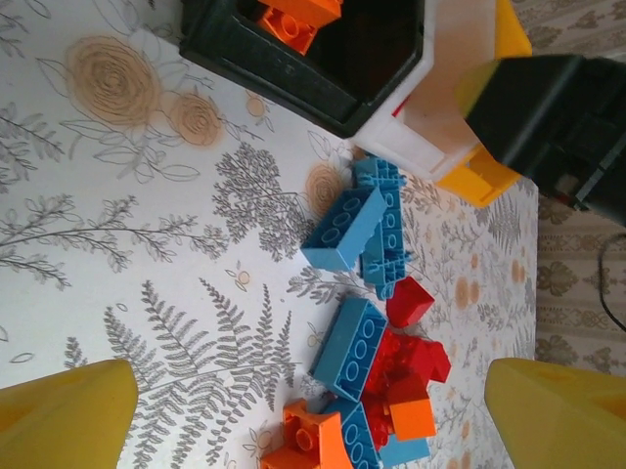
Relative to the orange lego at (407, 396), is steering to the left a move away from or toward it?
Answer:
away from
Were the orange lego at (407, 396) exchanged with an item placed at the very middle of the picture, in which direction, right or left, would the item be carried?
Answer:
right
